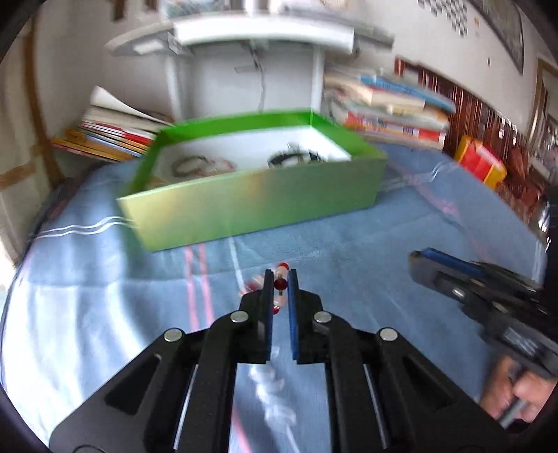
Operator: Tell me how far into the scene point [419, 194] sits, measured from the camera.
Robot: 0.290 m
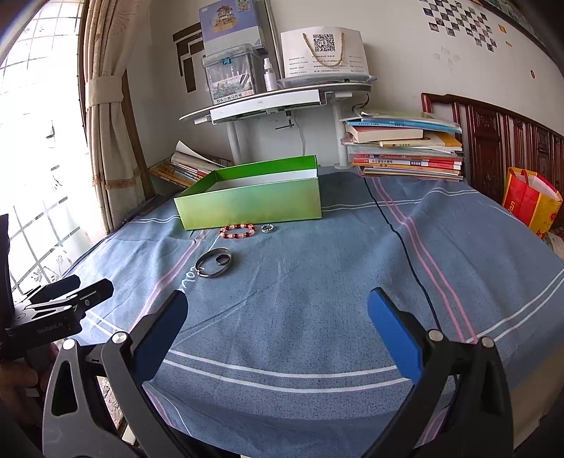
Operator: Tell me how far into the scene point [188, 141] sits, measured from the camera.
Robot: 0.745 m
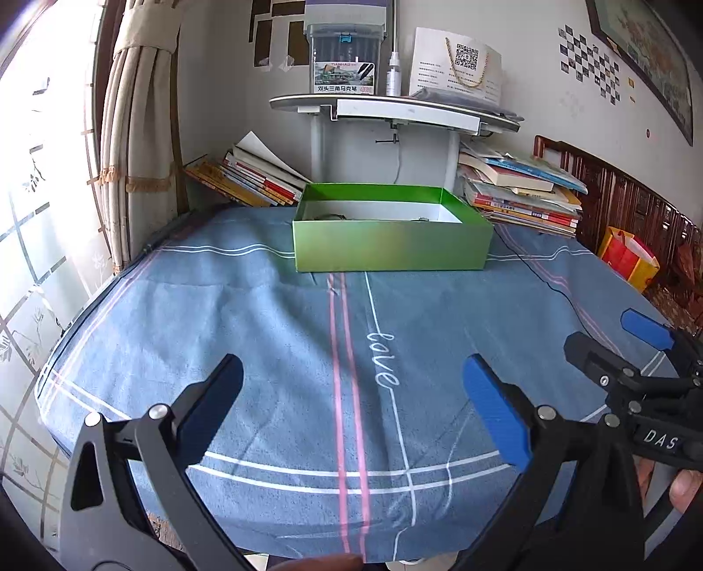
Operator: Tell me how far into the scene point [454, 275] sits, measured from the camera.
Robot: 0.360 m
